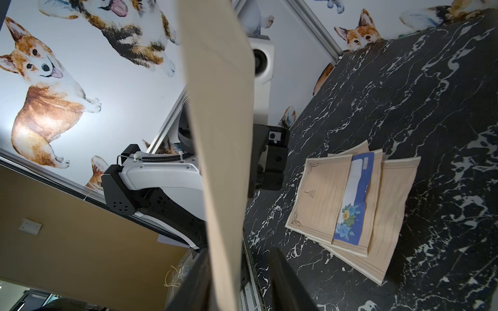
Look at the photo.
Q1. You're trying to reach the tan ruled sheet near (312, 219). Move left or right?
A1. Hmm, right.

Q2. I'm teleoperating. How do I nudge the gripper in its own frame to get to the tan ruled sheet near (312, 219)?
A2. Move 6.2 inches right, 8.2 inches down and 9.3 inches forward.

